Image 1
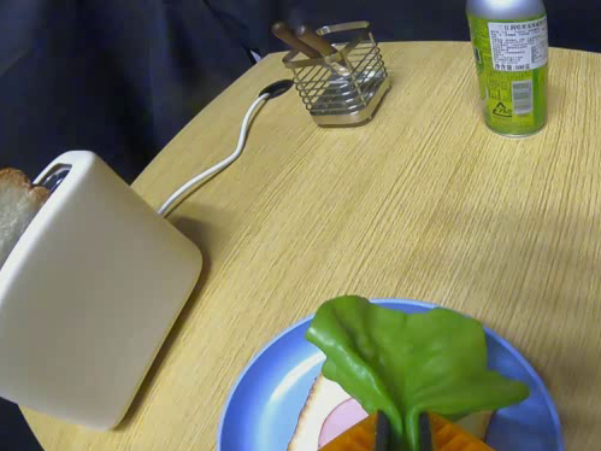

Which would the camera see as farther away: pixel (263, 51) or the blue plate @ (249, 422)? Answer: Pixel (263, 51).
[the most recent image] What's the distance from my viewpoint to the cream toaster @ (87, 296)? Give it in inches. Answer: Roughly 10.4 inches.
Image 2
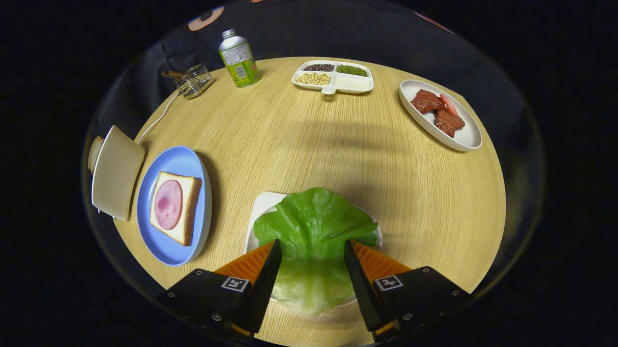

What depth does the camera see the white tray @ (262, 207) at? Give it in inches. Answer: Roughly 6.7 inches.
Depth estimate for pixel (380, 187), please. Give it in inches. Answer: Roughly 6.9 inches.
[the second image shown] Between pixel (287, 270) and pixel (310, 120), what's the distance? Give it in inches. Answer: Roughly 8.8 inches.
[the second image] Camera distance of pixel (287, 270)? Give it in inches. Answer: Roughly 5.1 inches.
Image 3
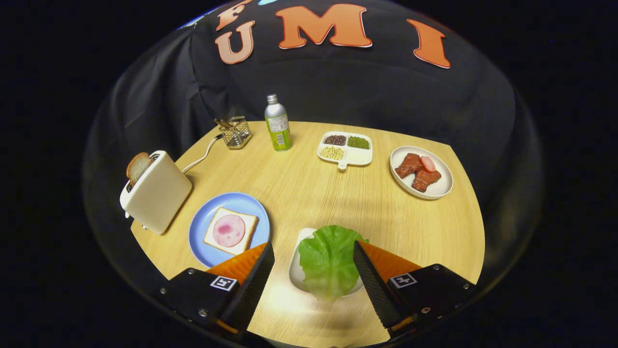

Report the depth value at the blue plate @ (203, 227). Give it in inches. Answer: Roughly 11.4 inches.
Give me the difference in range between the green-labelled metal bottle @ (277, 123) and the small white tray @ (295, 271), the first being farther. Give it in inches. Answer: Roughly 6.7 inches.
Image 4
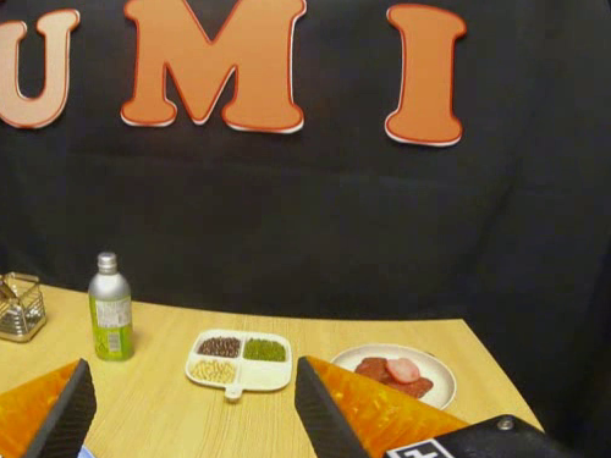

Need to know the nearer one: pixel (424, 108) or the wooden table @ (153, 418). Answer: The wooden table @ (153, 418).
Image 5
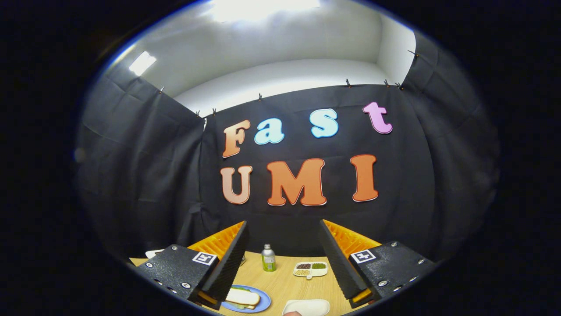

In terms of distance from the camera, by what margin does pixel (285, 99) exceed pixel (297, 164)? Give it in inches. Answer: Roughly 8.7 inches.
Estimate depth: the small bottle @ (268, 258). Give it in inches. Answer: Roughly 20.2 inches.
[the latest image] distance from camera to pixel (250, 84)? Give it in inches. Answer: Roughly 72.9 inches.
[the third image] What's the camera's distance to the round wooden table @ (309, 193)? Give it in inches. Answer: Roughly 14.5 inches.
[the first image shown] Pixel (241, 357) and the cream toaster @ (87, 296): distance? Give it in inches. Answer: Roughly 5.3 inches.
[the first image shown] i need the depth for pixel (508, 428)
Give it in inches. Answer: Roughly 6.5 inches.
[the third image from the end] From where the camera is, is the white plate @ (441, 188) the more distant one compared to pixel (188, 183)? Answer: No.
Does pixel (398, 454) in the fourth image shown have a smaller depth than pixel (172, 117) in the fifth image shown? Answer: Yes.
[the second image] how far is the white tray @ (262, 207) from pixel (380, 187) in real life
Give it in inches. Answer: Roughly 5.5 inches.
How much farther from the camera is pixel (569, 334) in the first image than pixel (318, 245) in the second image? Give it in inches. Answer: 2.4 inches.
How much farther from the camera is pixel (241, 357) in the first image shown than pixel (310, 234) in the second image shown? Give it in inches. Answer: 6.2 inches.
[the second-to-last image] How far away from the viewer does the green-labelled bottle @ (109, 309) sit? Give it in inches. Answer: Roughly 20.1 inches.
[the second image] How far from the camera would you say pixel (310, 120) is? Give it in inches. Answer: Roughly 8.7 inches.
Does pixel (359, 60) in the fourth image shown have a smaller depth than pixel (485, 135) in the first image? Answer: No.
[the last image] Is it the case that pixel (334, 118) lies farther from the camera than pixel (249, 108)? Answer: No.
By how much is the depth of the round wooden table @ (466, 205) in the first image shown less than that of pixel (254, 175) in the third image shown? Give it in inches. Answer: 5.2 inches.
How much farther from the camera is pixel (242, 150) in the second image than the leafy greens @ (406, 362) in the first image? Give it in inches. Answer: 2.5 inches.
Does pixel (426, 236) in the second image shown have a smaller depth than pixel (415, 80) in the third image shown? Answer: Yes.
